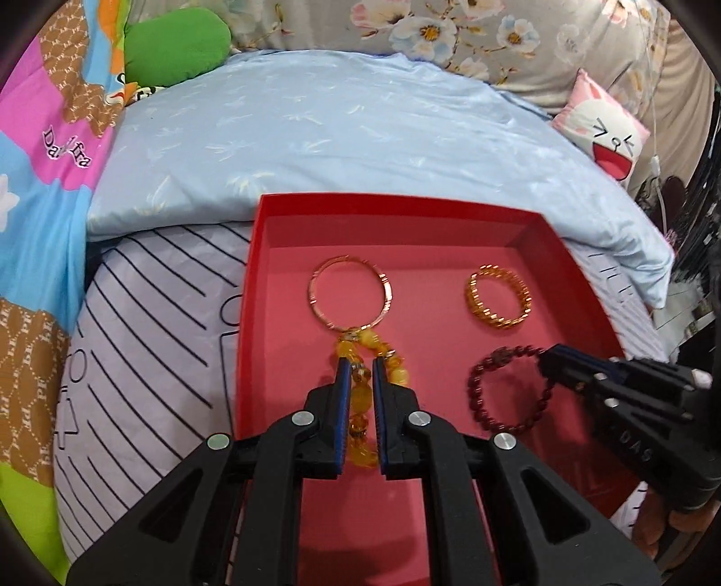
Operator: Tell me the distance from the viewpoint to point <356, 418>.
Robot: 5.0 inches
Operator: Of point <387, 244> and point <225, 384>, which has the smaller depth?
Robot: point <225, 384>
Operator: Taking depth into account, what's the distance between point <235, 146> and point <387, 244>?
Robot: 6.9 inches
